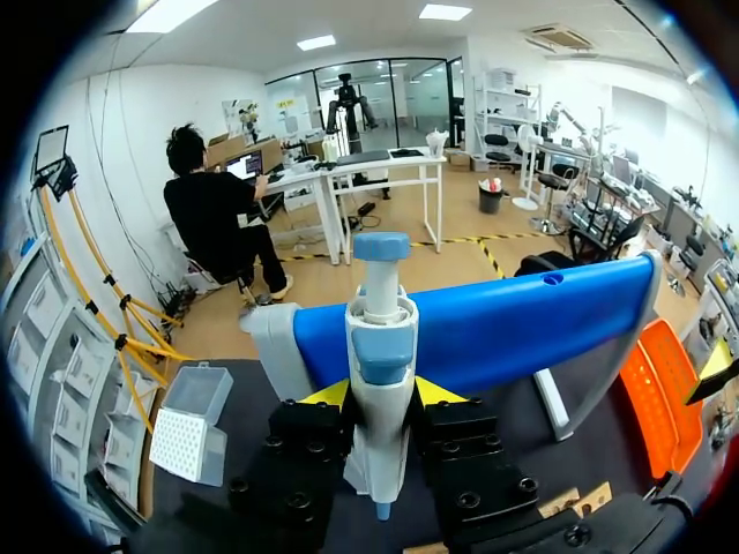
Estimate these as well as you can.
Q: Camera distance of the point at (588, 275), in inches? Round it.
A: approx. 4 in
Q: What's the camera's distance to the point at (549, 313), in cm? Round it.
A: approx. 11 cm
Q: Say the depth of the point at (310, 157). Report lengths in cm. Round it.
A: approx. 155 cm
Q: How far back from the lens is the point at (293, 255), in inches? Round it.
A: approx. 83 in
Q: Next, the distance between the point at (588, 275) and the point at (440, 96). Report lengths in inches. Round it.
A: approx. 231 in
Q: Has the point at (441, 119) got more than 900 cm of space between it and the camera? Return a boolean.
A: false
